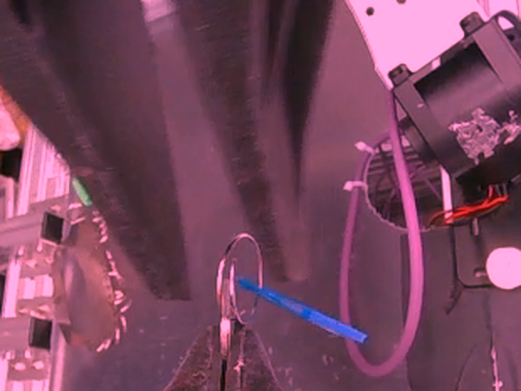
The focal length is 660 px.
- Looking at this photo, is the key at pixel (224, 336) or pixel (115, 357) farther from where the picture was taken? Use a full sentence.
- Out of the key at pixel (224, 336) and pixel (115, 357), the one further from the camera is pixel (115, 357).
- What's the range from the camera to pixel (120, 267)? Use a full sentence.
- The depth of pixel (120, 267) is 65 cm.
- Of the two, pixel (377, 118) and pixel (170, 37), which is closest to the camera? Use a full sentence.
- Of pixel (170, 37) and pixel (377, 118), the one nearer the lens is pixel (377, 118).
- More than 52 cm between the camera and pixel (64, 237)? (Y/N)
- Y
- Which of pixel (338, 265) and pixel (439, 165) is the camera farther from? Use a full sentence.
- Looking at pixel (338, 265) and pixel (439, 165), the one further back is pixel (338, 265).
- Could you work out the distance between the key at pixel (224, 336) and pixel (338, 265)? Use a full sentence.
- The distance separating the key at pixel (224, 336) and pixel (338, 265) is roughly 40 cm.
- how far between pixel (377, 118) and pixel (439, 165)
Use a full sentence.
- Pixel (377, 118) and pixel (439, 165) sit about 18 cm from each other.
